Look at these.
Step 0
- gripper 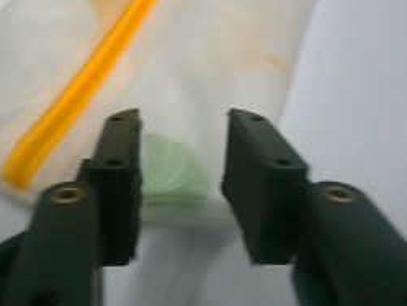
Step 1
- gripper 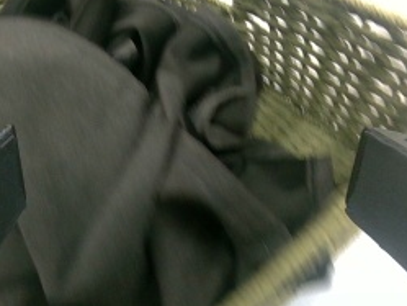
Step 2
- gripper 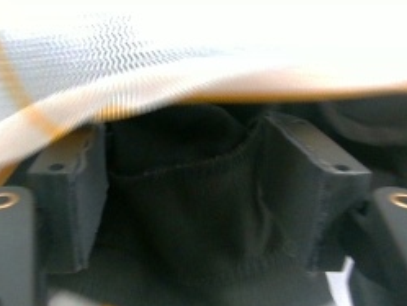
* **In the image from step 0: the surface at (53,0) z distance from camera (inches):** 7.2
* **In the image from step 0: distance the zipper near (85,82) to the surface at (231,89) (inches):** 2.6
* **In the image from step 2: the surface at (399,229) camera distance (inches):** 2.7
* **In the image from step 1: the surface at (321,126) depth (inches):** 11.7
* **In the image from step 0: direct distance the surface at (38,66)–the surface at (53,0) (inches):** 1.9
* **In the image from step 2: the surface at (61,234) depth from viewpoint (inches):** 3.1
